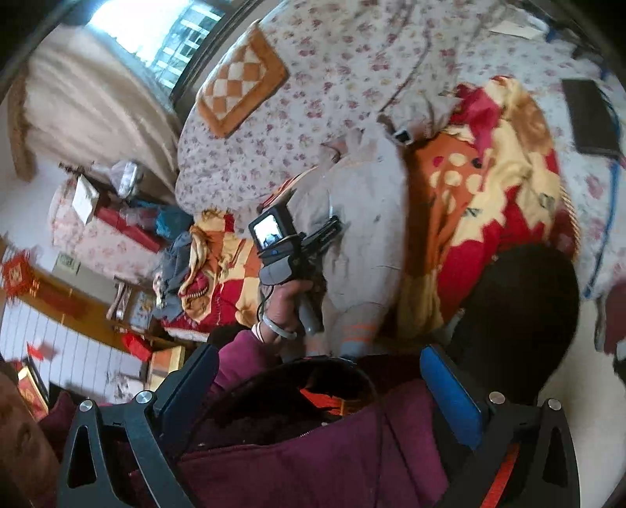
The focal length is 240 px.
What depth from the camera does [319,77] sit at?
21.32 inches

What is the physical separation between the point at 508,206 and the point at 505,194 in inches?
0.64

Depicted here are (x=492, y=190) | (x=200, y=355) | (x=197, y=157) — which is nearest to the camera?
(x=200, y=355)

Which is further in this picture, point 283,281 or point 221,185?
point 221,185

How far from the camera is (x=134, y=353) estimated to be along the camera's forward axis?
4.765 ft

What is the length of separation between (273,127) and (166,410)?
2.806 ft

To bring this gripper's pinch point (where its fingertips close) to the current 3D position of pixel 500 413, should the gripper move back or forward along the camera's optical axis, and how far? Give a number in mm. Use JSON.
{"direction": "back", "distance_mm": 78}

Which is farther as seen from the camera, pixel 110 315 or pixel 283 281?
pixel 110 315

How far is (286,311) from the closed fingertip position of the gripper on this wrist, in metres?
0.265

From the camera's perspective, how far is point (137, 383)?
1539mm

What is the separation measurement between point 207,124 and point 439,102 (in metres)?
0.839

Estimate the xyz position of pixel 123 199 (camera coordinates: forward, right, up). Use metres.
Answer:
(1.140, -1.237, 0.502)

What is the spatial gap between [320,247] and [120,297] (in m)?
1.806

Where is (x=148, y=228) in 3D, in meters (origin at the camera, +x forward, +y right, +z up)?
(1.183, -1.002, 0.293)

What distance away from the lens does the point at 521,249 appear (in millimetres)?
192

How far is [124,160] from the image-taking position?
1.006 meters

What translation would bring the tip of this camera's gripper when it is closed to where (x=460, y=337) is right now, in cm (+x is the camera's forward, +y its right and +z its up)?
(11.2, 17.0, -3.5)

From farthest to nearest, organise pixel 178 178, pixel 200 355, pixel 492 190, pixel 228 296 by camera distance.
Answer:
pixel 178 178 → pixel 228 296 → pixel 492 190 → pixel 200 355

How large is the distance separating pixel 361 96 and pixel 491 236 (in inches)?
21.86

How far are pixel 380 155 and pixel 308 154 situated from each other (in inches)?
14.17

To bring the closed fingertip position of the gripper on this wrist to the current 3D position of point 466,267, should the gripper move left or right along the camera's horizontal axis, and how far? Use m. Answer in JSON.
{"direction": "right", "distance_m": 0.177}

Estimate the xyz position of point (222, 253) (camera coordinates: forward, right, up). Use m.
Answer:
(0.929, -0.374, 0.097)

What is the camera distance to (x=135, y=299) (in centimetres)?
144.6

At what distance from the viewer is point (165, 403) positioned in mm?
63

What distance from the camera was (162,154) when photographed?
98.0cm

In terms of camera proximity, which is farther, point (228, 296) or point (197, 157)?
point (197, 157)

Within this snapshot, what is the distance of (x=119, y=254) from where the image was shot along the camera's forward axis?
1.398 metres
